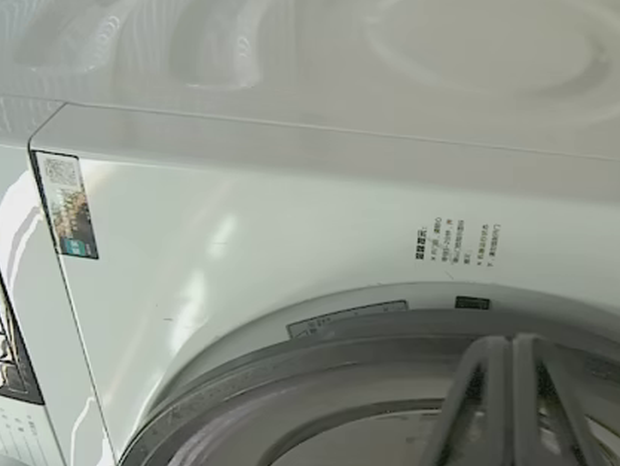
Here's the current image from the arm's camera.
Input: I'm trying to figure out if the spot at (418, 238) or the spot at (573, 17) is closer to the camera. Which?
Output: spot at (418, 238)
Input: Say the depth of the spot at (118, 311). [centimetres] Roughly is fine. Number only.
Output: 51
Input: What's the distance from my viewpoint to the spot at (588, 14), in centimetres? Roughly is fine. Number only.
Output: 69
Input: I'd like the distance from the camera to the spot at (219, 136). [centimetres] Roughly is fine. Number only.
Output: 47
Input: How far does the camera sit from the spot at (510, 179), in centimetres? Roughly is fine. Number only.
Output: 42
Input: What's the spatial distance between the spot at (219, 136) and the spot at (418, 238), in centimetres? Roughly is fine. Number only.
Output: 13
Input: Estimate the camera's range to the spot at (559, 210). [centimetres] Roughly is fine. Number only.
Output: 40
